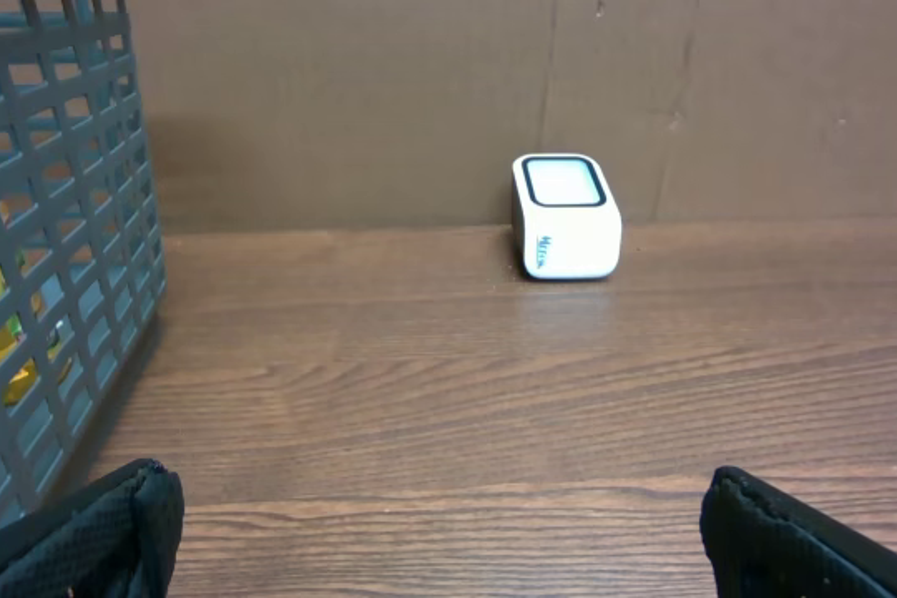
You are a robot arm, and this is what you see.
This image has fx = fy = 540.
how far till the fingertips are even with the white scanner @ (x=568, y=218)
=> 39.9 cm.
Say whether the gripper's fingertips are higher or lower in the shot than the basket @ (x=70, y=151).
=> Lower.
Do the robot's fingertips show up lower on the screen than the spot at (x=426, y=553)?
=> No.
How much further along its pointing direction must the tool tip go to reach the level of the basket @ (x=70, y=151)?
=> 20.1 cm.
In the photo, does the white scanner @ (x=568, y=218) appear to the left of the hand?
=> No.
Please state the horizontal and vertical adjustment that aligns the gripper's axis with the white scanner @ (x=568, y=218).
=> 12.0 cm to the right, 7.5 cm down.
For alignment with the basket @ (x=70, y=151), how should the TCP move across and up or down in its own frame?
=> 18.2 cm to the left, 2.1 cm up.
